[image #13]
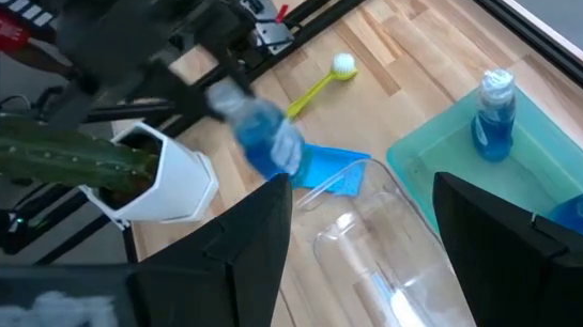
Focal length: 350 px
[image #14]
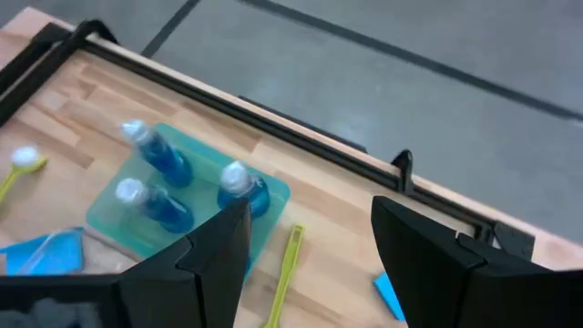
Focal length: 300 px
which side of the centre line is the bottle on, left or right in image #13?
right
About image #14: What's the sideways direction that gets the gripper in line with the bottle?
left
